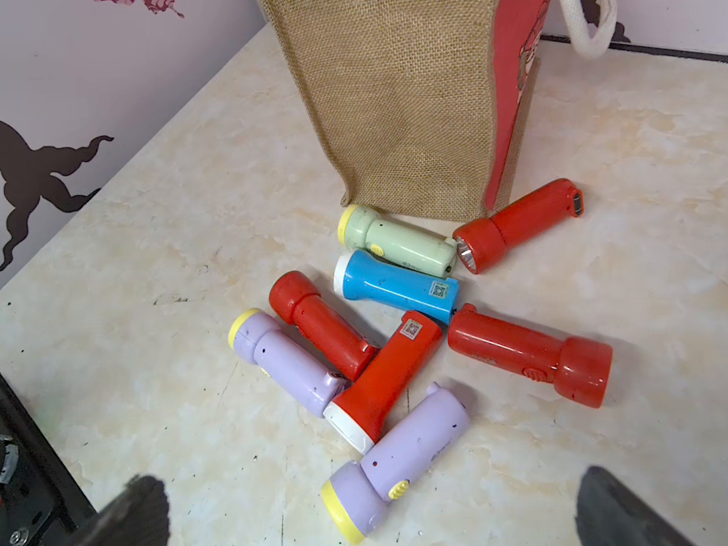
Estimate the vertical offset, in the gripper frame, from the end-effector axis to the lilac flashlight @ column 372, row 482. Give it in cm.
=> 18.6 down
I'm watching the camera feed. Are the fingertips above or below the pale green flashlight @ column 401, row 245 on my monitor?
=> below
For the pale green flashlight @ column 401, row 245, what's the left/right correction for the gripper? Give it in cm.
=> 2.6 to the right
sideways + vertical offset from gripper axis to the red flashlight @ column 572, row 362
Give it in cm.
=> 14.6 to the right, then 11.5 down
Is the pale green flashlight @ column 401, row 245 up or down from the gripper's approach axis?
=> down
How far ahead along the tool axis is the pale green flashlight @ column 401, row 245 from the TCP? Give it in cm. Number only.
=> 31.5
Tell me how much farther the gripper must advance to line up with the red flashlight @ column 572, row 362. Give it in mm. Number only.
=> 185
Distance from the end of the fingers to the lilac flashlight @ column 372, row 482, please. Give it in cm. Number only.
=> 23.6
